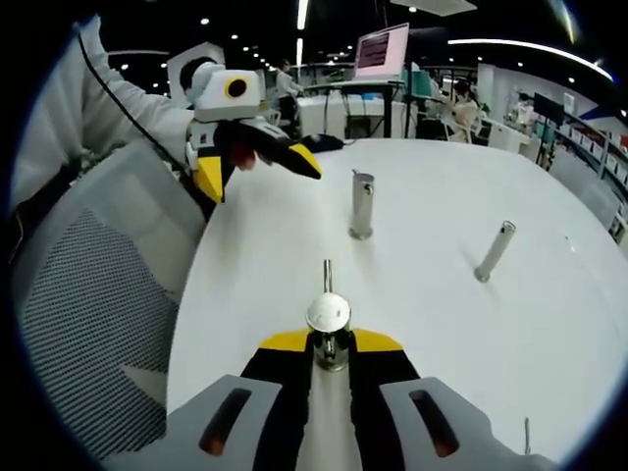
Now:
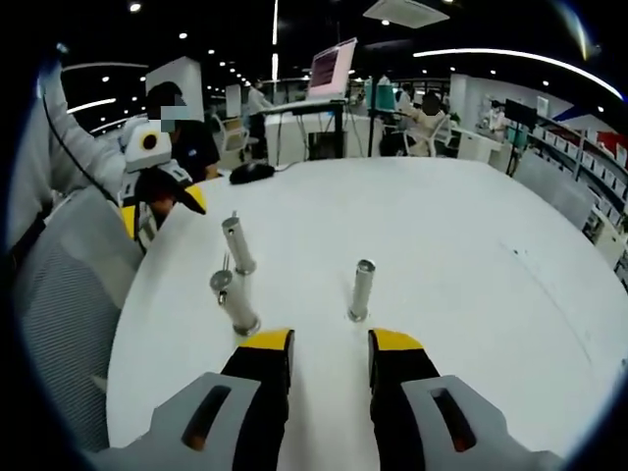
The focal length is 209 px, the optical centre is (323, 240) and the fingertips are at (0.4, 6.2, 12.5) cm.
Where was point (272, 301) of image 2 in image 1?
[401, 266]
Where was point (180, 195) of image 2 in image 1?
[274, 155]
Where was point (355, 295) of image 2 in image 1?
[488, 255]
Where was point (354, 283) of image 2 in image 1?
[492, 242]
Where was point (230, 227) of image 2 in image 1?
[367, 182]
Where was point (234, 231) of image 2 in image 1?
[371, 187]
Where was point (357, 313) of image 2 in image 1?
[483, 273]
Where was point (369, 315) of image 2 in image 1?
[488, 277]
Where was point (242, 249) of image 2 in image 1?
[368, 212]
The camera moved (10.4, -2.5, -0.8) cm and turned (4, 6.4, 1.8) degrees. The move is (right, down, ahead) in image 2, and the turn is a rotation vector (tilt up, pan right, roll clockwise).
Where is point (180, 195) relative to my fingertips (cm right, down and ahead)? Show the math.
Same point in image 1: (274, 155)
Lens distortion: too large to triangulate
Depth by eye ≈ 22.5 cm
Right of the camera ≈ -19.0 cm
Down from the camera ≈ -5.9 cm
From the fingertips = (right, down, depth) − fingertips = (-19.0, -5.9, 22.5) − (0.4, 6.2, 12.5) = (-19.4, -12.1, 10.0) cm
Would the fingertips close on that exact spot? no
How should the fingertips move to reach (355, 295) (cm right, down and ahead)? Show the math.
Same point in image 1: (488, 255)
Lens distortion: too large to triangulate
Depth by eye ≈ 16.1 cm
Right of the camera ≈ 2.6 cm
Down from the camera ≈ 4.5 cm
From the fingertips = (right, down, depth) − fingertips = (2.6, 4.5, 16.1) − (0.4, 6.2, 12.5) = (2.2, -1.7, 3.6) cm
Would the fingertips close on that exact spot? no
